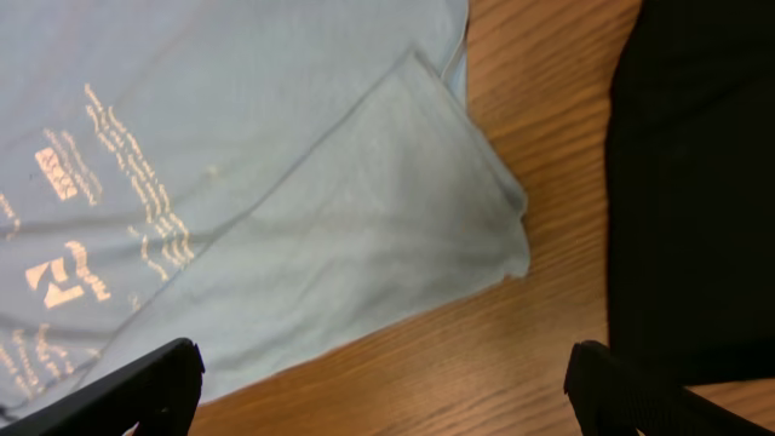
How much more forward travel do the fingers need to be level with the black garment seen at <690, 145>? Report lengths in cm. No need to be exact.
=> 15 centimeters
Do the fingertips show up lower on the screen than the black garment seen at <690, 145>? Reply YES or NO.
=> YES
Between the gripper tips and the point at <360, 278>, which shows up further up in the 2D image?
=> the point at <360, 278>
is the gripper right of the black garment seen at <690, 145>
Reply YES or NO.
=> NO
